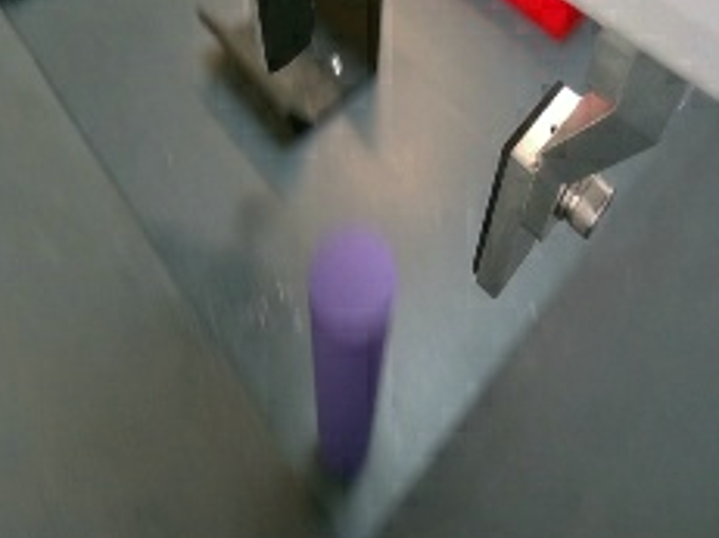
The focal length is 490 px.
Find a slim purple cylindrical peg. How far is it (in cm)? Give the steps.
Pixel: (353, 278)
Edges: (315, 352), (381, 352)
Span in the image = 381 - 315 = 66 px
Actual span: about 2.5 cm
Distance = focal length * actual span / span in the image = 490 * 2.5 / 66 = 18.6 cm
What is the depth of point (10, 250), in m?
0.262
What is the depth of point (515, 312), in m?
0.341
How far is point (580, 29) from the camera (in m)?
0.479
